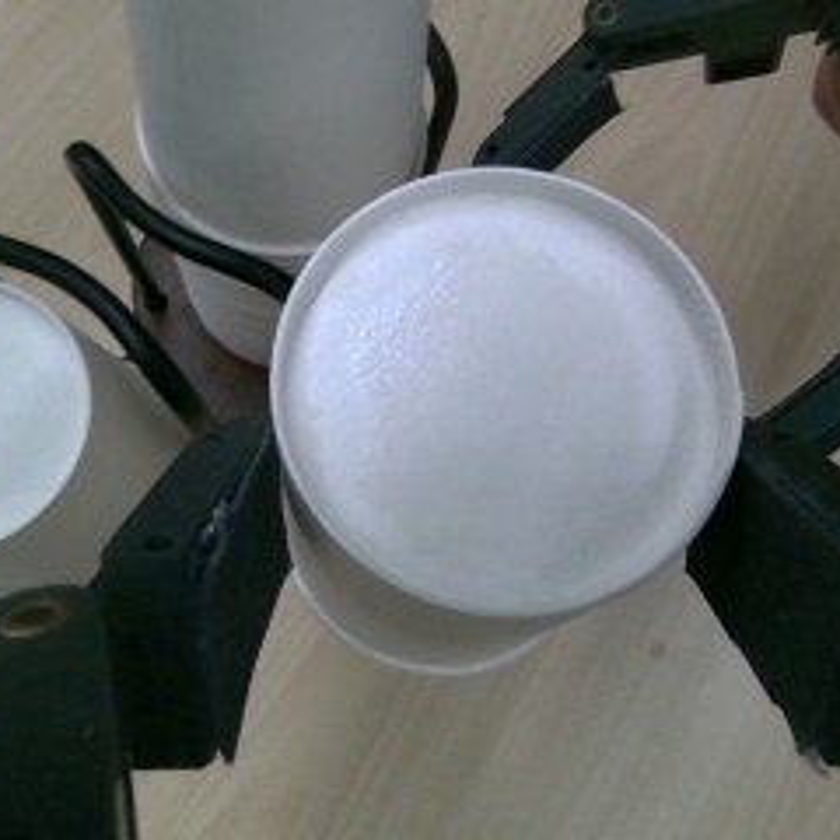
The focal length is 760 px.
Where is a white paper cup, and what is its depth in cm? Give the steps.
Position in the image: (505, 393)
Edge pixels: (281, 445), (736, 386)
Span in pixels = sqrt((736 - 281)**2 + (445 - 386)**2) = 459 px
True span ~ 5.1 cm
Distance from the camera = focal length * true span / span in pixels = 760 * 5.1 / 459 = 8.4 cm
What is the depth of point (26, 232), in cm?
29.6
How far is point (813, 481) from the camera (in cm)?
8.1
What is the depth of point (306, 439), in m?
0.083
